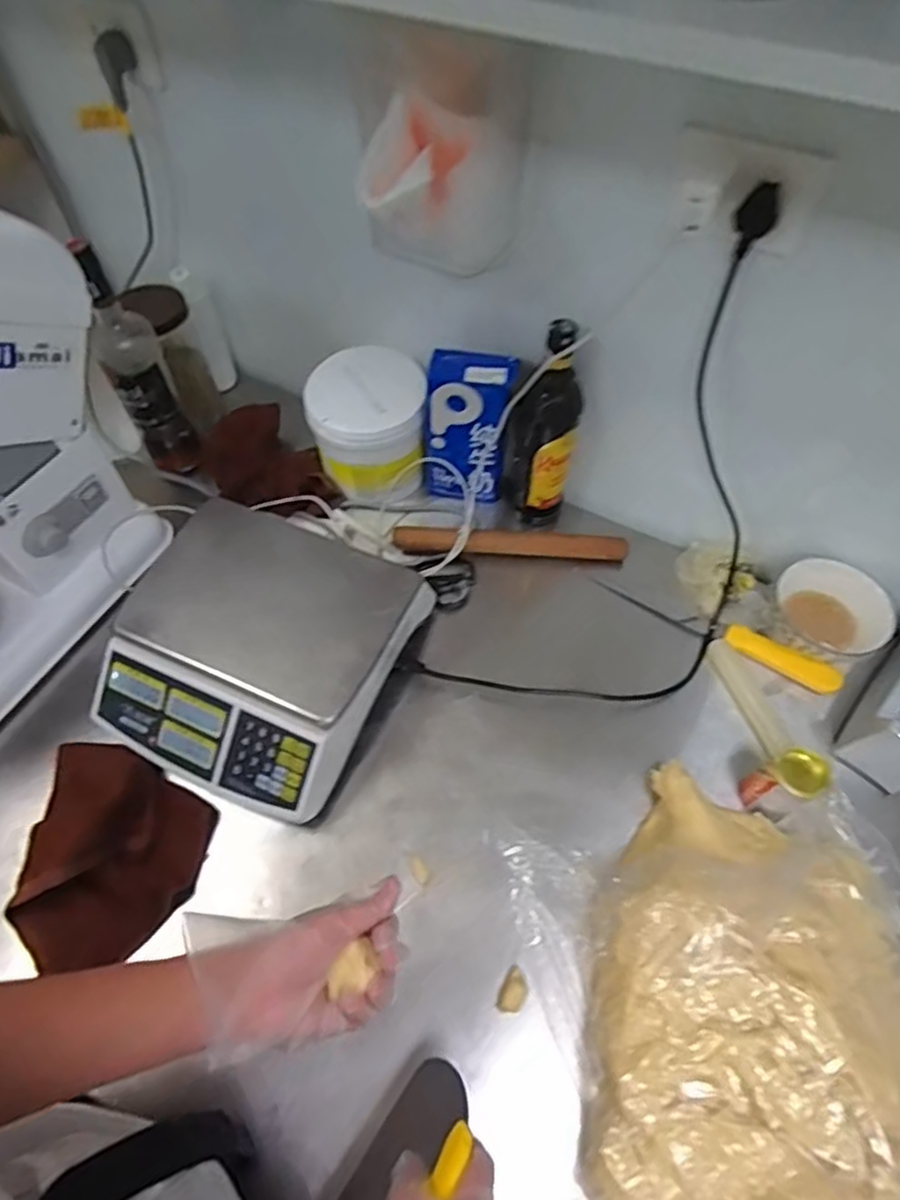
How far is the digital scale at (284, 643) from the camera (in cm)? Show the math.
Opposite edges: (317, 535), (183, 781)
Actual span across the view ≈ 31.1 cm
Apparent span = √((317 − 183)² + (781 − 535)²) = 280 px
Focal length ≈ 660 px
Depth = focal length × actual span ÷ apparent span = 660 × 31.1 ÷ 280 = 73.3 cm
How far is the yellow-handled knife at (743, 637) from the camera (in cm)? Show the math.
Opposite edges: (600, 581), (840, 688)
Actual span across the view ≈ 32.0 cm
Apparent span = √((840 − 600)² + (688 − 581)²) = 263 px
Depth = focal length × actual span ÷ apparent span = 660 × 32.0 ÷ 263 = 80.3 cm
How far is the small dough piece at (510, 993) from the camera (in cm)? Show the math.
Opposite edges: (518, 967), (502, 1013)
Actual span across the view ≈ 4.5 cm
Apparent span = √((518 − 502)² + (1013 − 967)²) = 49 px
Depth = focal length × actual span ÷ apparent span = 660 × 4.5 ÷ 49 = 60.6 cm
